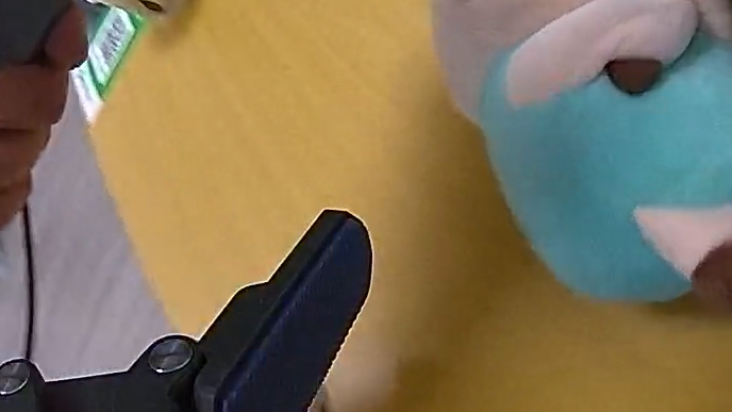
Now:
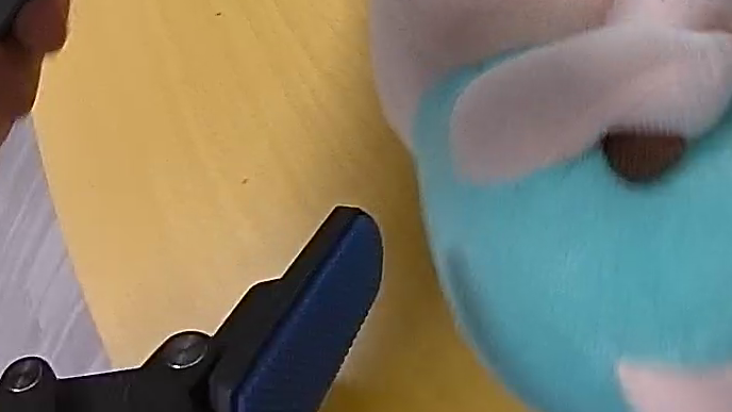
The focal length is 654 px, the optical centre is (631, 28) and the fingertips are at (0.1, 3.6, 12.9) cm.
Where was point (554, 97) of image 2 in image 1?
[569, 42]
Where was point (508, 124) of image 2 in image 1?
[541, 63]
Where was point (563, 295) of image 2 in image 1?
[591, 170]
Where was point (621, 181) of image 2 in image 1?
[621, 92]
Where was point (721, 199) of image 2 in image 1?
[691, 99]
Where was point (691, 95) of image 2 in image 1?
[660, 34]
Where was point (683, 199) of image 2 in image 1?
[664, 101]
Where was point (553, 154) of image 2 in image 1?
[573, 78]
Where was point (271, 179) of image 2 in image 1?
[352, 191]
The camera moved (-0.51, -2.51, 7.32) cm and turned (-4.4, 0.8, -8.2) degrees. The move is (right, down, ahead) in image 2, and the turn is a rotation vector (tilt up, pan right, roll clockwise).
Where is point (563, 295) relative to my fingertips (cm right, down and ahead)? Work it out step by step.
Match in image 1: (591, 170)
Lens distortion: too large to triangulate
Depth by eye ~ 13.9 cm
Right of the camera ~ -1.5 cm
Down from the camera ~ 6.0 cm
Offset = (right, down, depth) - fingertips = (-1.5, 6.0, 13.9) - (0.1, 3.6, 12.9) = (-1.6, 2.4, 1.0) cm
Would the fingertips close on that exact spot? no
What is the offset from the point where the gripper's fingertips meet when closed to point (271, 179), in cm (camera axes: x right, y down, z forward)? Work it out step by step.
Match in image 1: (352, 191)
Lens distortion: too large to triangulate
Depth by eye ~ 24.7 cm
Right of the camera ~ -15.6 cm
Down from the camera ~ 6.5 cm
Offset = (right, down, depth) - fingertips = (-15.6, 6.5, 24.7) - (0.1, 3.6, 12.9) = (-15.7, 2.9, 11.8) cm
Would the fingertips close on that exact spot? no
